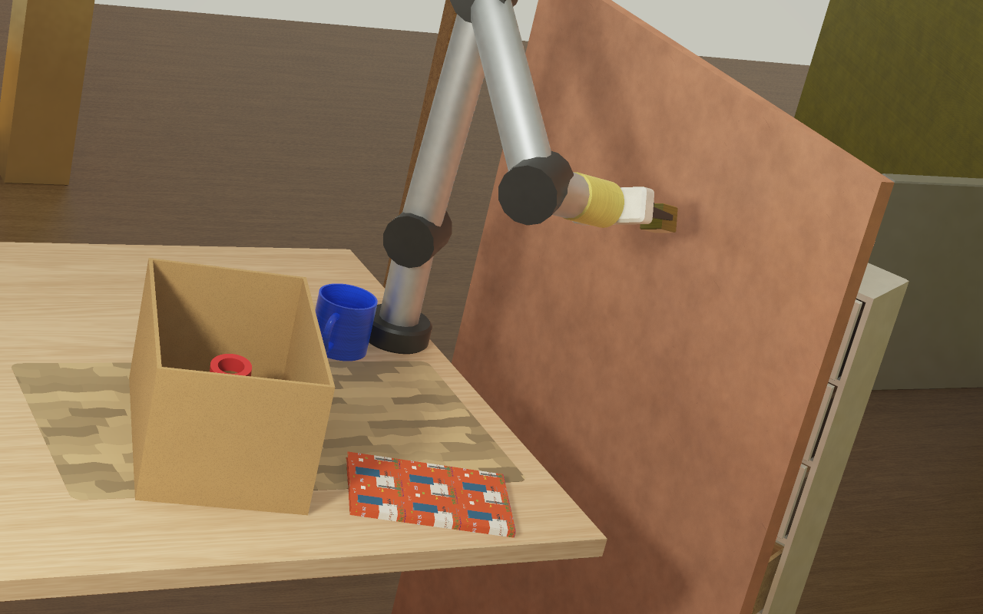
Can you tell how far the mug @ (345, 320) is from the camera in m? 2.49
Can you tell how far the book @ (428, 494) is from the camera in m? 2.21
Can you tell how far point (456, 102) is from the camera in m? 2.45
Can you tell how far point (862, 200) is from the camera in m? 2.18
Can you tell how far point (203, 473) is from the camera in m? 2.07
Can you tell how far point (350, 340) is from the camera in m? 2.51
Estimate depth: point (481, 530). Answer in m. 2.17
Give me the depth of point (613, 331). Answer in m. 2.66
